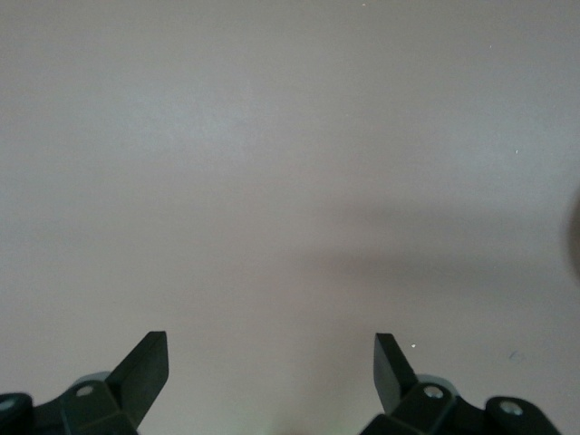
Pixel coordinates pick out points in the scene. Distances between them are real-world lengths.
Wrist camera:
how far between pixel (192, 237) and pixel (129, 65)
about 31.8 cm
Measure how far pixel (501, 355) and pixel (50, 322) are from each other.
about 87.5 cm
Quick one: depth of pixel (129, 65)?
about 60.1 cm
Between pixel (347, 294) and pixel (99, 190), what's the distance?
about 49.5 cm
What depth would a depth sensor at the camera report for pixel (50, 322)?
about 68.4 cm
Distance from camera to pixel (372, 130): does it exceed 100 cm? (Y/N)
N
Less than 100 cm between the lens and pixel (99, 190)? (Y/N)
Y
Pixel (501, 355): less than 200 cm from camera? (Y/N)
Y
